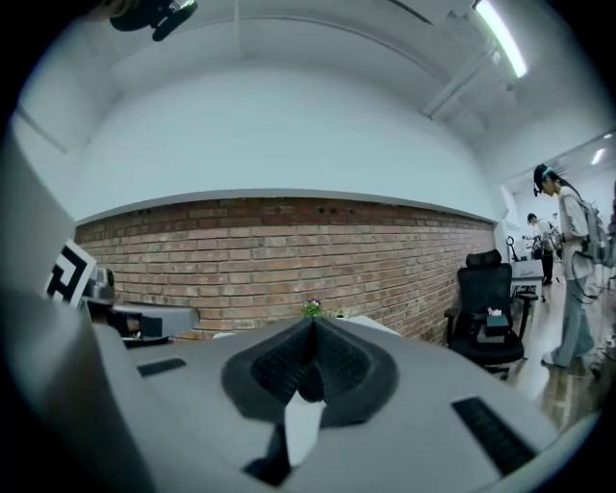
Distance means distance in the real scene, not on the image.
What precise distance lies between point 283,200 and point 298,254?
0.314 metres

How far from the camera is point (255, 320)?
0.657 m

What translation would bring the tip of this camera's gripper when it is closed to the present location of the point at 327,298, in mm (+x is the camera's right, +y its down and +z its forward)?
(87, 235, 651)

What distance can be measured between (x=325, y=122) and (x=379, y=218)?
731 millimetres

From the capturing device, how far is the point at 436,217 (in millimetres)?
1085

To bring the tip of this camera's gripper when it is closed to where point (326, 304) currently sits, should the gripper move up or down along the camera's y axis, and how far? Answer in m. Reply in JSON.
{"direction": "down", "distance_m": 0.272}

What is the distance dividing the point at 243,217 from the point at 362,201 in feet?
2.400

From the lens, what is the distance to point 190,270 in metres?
0.615

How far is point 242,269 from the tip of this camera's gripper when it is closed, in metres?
0.678

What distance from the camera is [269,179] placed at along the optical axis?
0.641 metres

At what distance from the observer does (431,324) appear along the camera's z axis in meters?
0.913

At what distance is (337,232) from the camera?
0.830m

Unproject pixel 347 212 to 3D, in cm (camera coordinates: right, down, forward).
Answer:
(21.5, -20.0, 86.6)

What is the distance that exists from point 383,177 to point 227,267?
3.380 feet

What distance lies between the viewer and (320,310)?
73.8 cm

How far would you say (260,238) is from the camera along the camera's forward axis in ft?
2.386

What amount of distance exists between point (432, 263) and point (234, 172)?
1501 millimetres

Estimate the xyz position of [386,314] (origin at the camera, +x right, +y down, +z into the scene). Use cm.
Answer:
(47.4, 44.9, 82.6)

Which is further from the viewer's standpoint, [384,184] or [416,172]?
[416,172]

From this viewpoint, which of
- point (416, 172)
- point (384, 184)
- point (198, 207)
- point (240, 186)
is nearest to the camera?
point (240, 186)

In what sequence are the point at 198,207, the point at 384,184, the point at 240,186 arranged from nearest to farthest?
the point at 240,186, the point at 198,207, the point at 384,184

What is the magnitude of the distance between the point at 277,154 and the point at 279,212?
1.010 ft

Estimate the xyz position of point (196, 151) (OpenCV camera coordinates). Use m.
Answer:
(-0.625, -0.503, 0.576)

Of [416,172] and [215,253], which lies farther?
[416,172]

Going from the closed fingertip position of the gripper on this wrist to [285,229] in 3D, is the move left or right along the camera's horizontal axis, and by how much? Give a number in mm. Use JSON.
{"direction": "left", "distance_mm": 140}

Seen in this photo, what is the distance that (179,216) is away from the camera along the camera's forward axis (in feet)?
2.087

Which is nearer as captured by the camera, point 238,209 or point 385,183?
point 238,209
